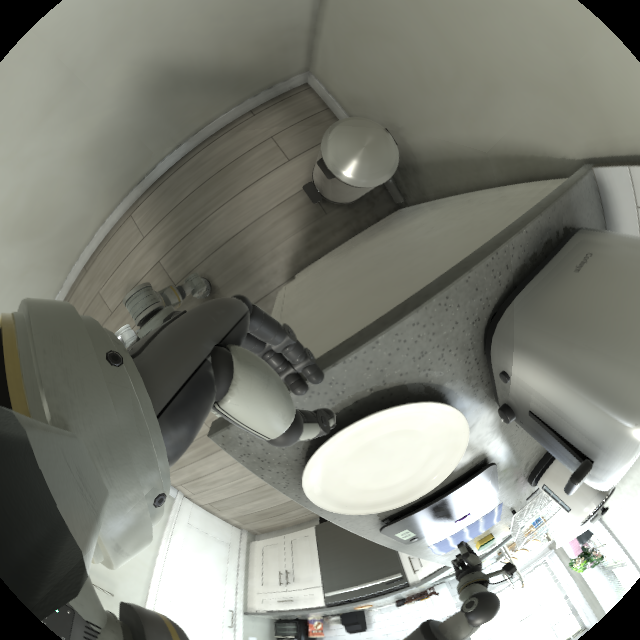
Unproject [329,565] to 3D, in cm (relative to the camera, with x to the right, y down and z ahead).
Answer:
(6.9, 178.7, 116.8)

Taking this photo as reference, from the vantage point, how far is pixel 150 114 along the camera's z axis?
1.546 feet

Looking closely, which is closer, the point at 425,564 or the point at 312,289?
the point at 312,289

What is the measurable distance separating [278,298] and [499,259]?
701mm

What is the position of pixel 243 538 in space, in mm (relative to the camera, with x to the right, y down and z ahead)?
(-721, 2060, 1610)

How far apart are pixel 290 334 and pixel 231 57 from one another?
3.091 ft

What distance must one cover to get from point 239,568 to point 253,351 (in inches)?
98.27

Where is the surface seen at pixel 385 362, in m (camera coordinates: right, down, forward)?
(0.057, 0.037, 0.208)

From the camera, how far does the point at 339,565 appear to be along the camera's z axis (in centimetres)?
114.0

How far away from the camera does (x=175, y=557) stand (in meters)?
0.96

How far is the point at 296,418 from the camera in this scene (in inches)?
3.73

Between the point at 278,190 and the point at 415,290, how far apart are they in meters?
0.91

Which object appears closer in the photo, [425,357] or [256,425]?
[256,425]

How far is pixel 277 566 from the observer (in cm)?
130.0

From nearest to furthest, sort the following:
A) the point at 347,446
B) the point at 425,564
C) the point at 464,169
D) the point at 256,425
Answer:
1. the point at 256,425
2. the point at 347,446
3. the point at 464,169
4. the point at 425,564

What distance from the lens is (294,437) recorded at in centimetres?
9.1

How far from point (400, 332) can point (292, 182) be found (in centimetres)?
98.3

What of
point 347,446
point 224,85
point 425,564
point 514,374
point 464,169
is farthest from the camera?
point 425,564

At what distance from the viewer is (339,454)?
0.23 m

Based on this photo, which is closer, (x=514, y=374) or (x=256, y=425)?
(x=256, y=425)

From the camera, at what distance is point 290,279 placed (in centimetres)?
108.2

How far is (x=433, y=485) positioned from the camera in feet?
0.84

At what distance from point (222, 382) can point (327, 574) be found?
2080 mm
